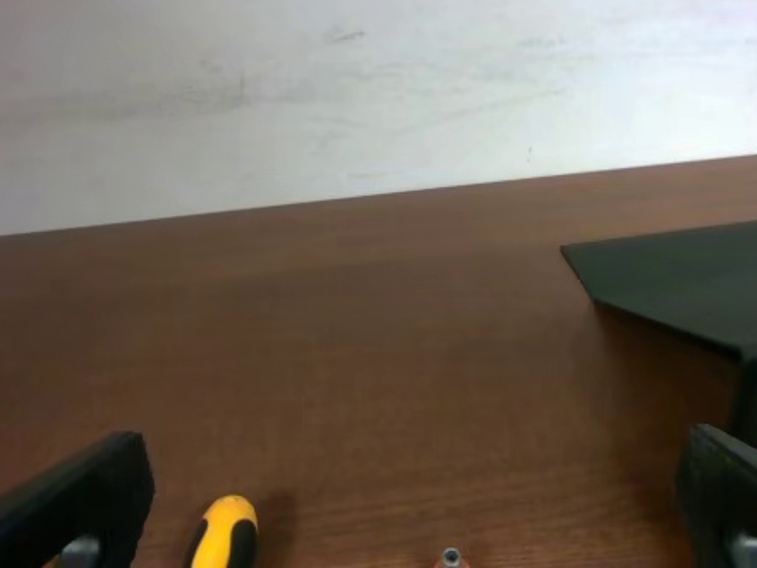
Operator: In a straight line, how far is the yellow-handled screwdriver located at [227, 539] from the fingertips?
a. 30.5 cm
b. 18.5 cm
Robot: b
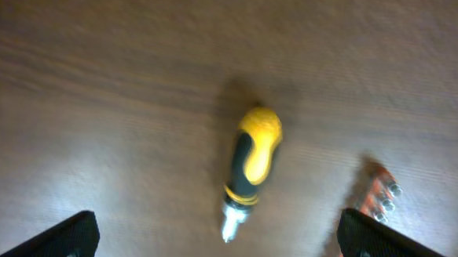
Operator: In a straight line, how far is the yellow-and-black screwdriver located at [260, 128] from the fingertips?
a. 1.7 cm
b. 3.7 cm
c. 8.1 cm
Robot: c
